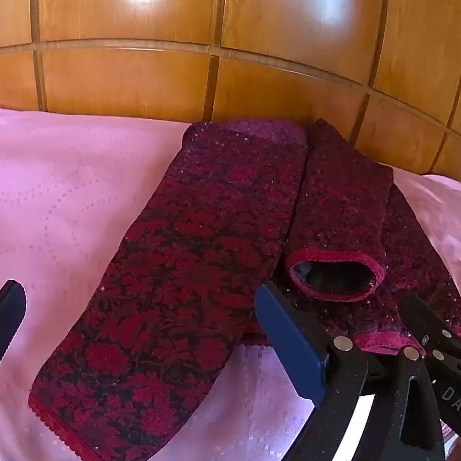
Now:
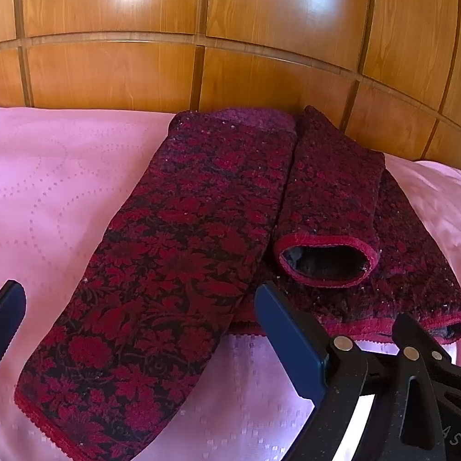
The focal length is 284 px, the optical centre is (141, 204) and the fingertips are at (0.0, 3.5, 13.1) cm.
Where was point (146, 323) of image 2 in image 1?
[162, 333]
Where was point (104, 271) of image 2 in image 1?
[121, 281]
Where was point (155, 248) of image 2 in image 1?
[171, 259]
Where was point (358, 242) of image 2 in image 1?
[365, 258]
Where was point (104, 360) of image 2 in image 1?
[121, 367]
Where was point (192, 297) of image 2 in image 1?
[208, 308]
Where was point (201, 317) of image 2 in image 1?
[216, 328]
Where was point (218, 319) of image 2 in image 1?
[232, 330]
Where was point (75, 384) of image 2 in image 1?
[92, 390]
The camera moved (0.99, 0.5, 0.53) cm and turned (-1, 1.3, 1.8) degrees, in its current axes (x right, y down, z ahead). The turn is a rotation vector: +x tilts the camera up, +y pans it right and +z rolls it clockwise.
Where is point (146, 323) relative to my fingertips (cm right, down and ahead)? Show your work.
Match in image 1: (162, 333)
Lens distortion: too large to triangulate
Estimated depth ≈ 17.8 cm
Right of the camera ≈ 0.3 cm
Down from the camera ≈ 8.0 cm
Offset = (right, down, depth) − fingertips = (0.3, 8.0, 17.8) − (0.0, 3.5, 13.1) = (0.3, 4.5, 4.7) cm
Would closing now pinch that exact spot? no
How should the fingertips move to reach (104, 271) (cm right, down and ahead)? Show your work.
Match in image 1: (121, 281)
Lens distortion: small
With the camera's turn undone = (121, 281) rotated by (1, -1.3, -1.8) degrees = (117, 277)
Parallax in x = 117 − 104 = 13 px
Pixels from centre = 117 − 141 = -24 px
Depth = (focal length × move right − pixels from centre × move ahead) ÷ parallax = (284 × 0.99 − (-24) × 0.53) ÷ 13 = (281.16 − (-12.72)) ÷ 13 = 293.88 ÷ 13 = 22.6 cm
Right of the camera ≈ -3.0 cm
Down from the camera ≈ 5.5 cm
Offset = (right, down, depth) − fingertips = (-3.0, 5.5, 22.6) − (0.0, 3.5, 13.1) = (-3.0, 2.0, 9.5) cm
Would closing now pinch that exact spot? no
